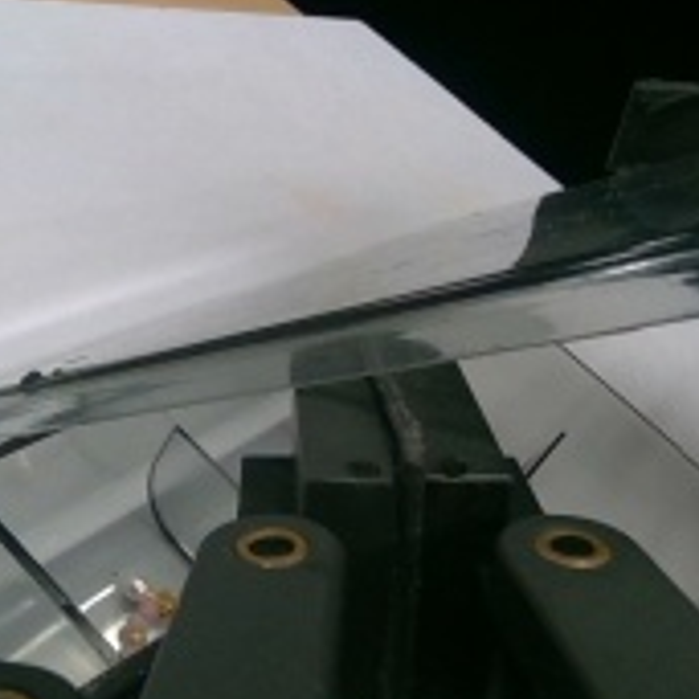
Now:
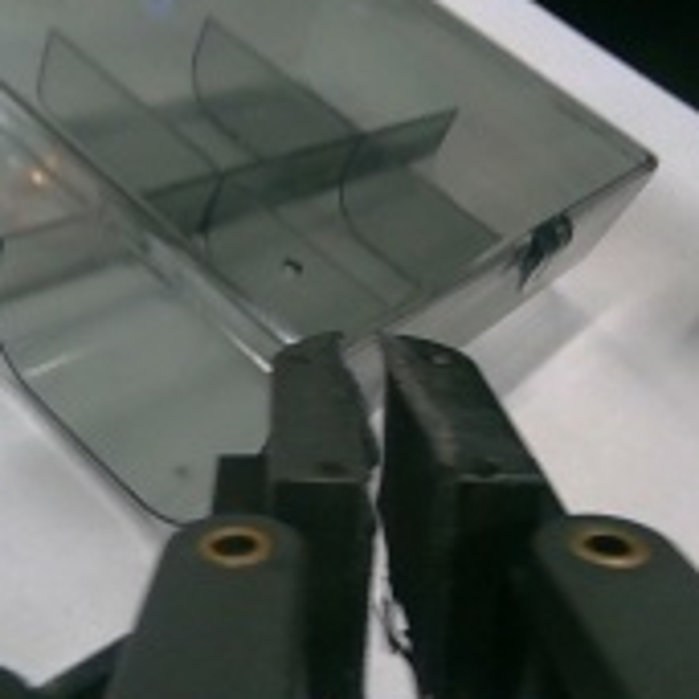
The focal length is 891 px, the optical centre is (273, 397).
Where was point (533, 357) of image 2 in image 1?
out of view
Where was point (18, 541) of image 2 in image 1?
out of view
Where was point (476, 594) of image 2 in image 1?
on the gripper
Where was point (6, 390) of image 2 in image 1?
out of view
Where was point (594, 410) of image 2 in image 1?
out of view
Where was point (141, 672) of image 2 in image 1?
on the gripper
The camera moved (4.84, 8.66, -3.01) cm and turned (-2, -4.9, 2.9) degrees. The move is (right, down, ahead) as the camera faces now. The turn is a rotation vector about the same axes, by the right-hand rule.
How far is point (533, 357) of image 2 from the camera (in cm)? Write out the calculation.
Same point in image 1: out of view, so can't triangulate
Estimated depth ≈ 24.9 cm
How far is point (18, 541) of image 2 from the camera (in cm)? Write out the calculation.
Same point in image 1: out of view, so can't triangulate
Estimated depth ≈ 14.4 cm
